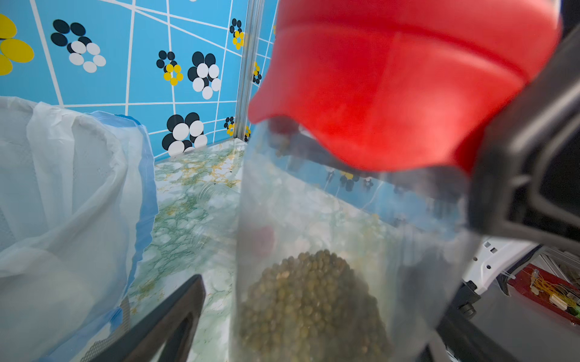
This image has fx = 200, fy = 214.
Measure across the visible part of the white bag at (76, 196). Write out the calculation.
Actual span ~ 18.6 cm
Opposite edges: (76, 112), (76, 330)
Span in pixels = 330 - 112 = 218 px
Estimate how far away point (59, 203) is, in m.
0.232
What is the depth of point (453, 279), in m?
0.096
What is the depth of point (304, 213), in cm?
11.1
